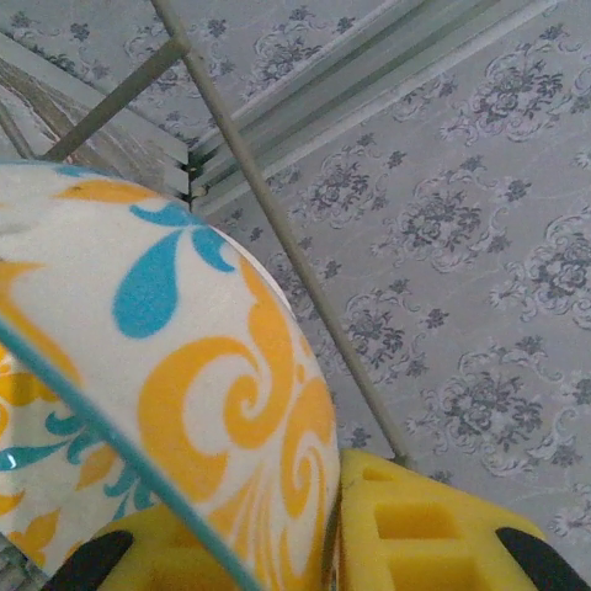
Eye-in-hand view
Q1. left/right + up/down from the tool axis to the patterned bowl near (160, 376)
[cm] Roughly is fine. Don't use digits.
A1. Left by two centimetres, up by four centimetres.

